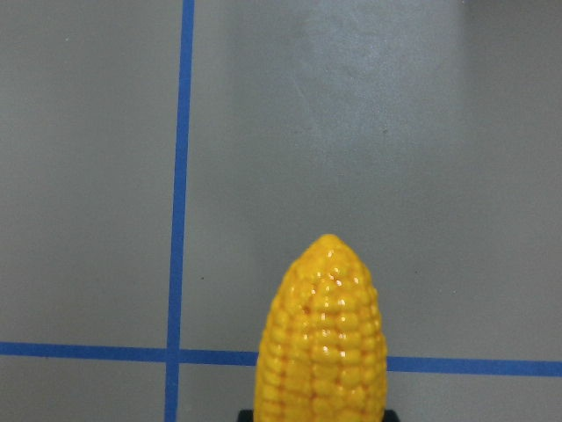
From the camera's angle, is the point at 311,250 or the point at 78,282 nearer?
the point at 311,250

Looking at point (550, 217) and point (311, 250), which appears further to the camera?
point (550, 217)

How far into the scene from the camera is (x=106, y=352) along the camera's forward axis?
311mm

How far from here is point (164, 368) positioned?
0.304 meters

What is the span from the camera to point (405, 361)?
0.284 meters

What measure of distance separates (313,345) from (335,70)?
0.784 ft

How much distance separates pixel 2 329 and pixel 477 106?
406 mm

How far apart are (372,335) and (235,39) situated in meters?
0.270

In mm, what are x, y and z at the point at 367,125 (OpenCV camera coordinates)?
(65, -63, 304)

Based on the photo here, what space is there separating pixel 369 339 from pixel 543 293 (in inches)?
8.41

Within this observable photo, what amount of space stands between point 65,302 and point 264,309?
0.159 m

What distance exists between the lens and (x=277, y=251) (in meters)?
0.303

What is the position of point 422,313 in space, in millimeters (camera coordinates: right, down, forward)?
(100, 73, 286)

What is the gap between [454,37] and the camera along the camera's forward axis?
0.303 meters

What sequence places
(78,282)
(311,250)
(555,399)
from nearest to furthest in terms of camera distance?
(311,250)
(555,399)
(78,282)

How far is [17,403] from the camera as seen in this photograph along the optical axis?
316mm

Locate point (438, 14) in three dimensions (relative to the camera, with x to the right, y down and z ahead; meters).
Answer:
(0.119, -0.148, 0.307)

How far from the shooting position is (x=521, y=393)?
0.274m

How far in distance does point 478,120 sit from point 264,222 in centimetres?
17.4

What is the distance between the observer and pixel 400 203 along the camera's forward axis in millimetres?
296

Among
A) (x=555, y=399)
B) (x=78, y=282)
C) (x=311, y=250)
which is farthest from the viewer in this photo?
(x=78, y=282)

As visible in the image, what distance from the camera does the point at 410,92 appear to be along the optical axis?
0.303 metres

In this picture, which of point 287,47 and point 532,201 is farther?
point 287,47
